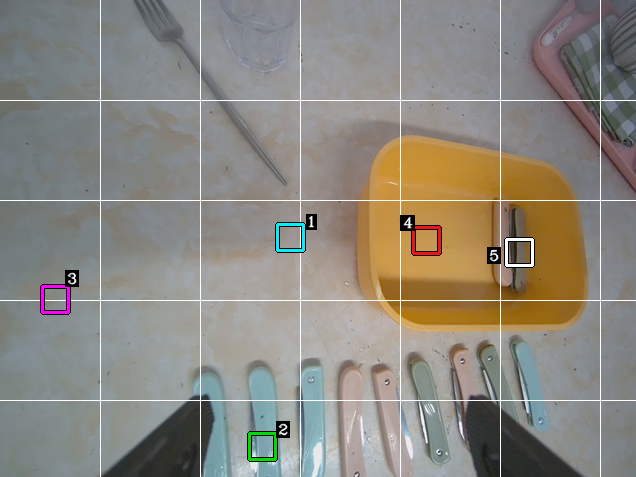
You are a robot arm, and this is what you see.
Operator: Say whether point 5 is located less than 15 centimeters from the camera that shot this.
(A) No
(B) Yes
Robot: (A)
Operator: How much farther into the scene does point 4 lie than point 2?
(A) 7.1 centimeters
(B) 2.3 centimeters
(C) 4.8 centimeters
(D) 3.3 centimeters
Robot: (A)
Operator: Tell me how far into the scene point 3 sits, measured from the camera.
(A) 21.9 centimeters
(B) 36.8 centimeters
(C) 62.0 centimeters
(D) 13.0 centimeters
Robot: (A)
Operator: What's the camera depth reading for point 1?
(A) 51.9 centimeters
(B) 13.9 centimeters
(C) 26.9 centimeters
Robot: (C)
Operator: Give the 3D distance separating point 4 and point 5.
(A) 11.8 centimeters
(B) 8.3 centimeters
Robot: (A)
